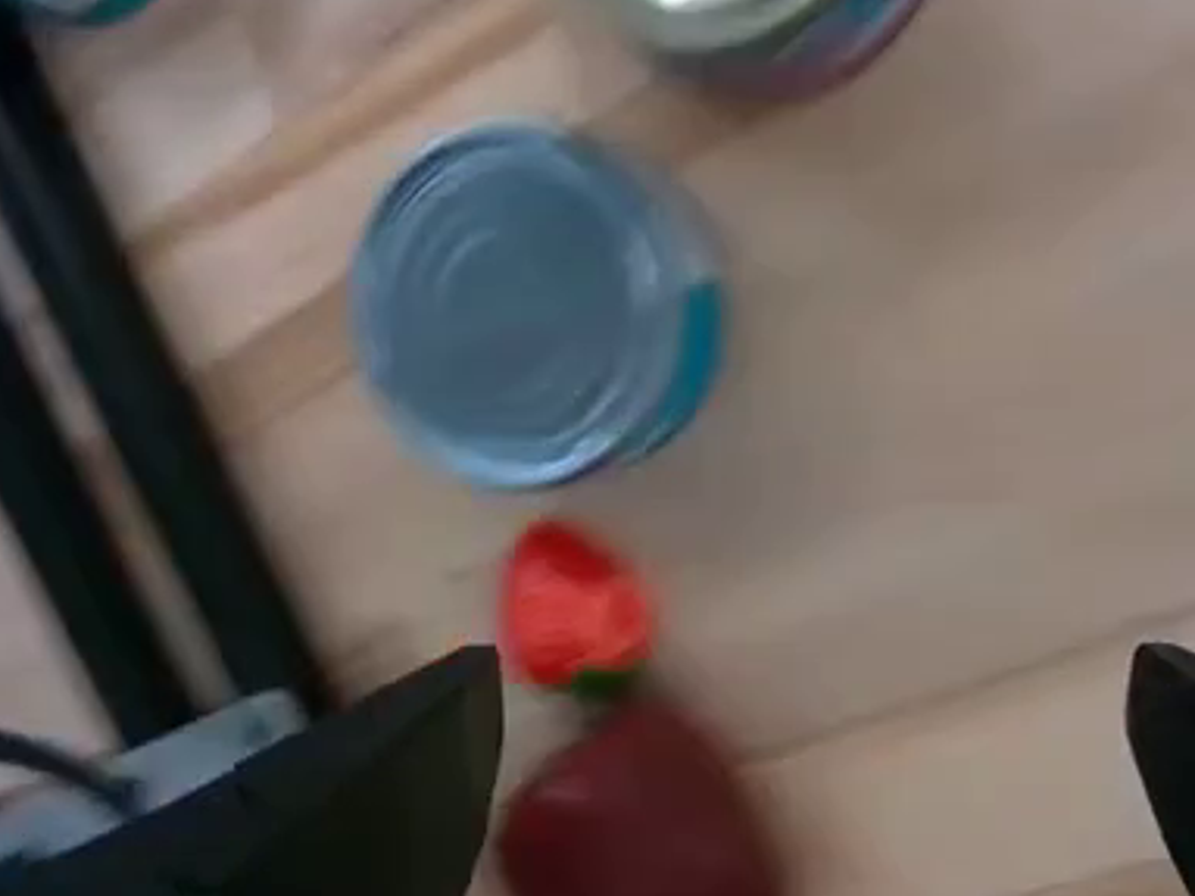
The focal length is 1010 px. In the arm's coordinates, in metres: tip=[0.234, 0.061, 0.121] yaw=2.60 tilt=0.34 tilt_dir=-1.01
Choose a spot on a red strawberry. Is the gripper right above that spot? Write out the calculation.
Red strawberry: at (634, 841)
Going straight down, the gripper lands at: (949, 475)
Error right in the image: about -0.064 m
Error up in the image: about -0.083 m
Image right, in the arm's axes = (cos(yaw), sin(yaw)) = (cos(2.60), sin(2.60)) = (-0.857, 0.516)
Image up, in the arm's axes = (-sin(yaw), cos(yaw)) = (-0.516, -0.857)
Move = error right * image right + error up * image up = -0.064 * (-0.857, 0.516) + (-0.083) * (-0.516, -0.857) = (0.098, 0.038) m
Goal = tip + move = (0.234, 0.061) + (0.098, 0.038) = (0.332, 0.099) m
Distance to move = sqrt(0.098^2 + 0.038^2) = 0.105 m
Lined up (within 0.02 m)? 0.105 >= 0.02, so no
